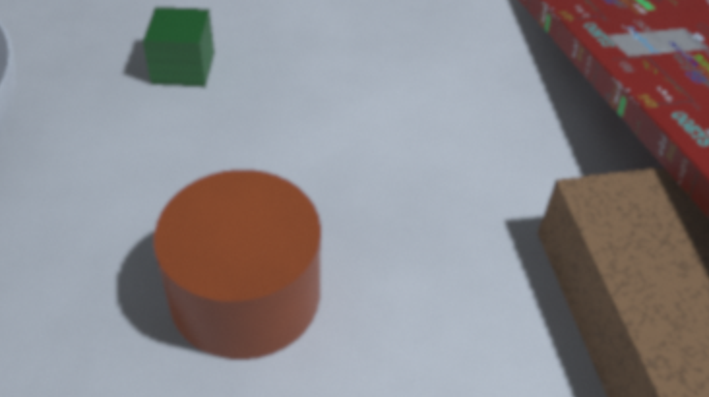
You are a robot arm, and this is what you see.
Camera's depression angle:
49 deg
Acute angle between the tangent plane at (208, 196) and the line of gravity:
90 deg
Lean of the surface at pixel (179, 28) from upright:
90 deg
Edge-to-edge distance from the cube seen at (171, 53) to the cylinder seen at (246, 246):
67 millimetres
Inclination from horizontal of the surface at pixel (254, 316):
90 deg
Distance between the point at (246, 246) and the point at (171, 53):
98 millimetres
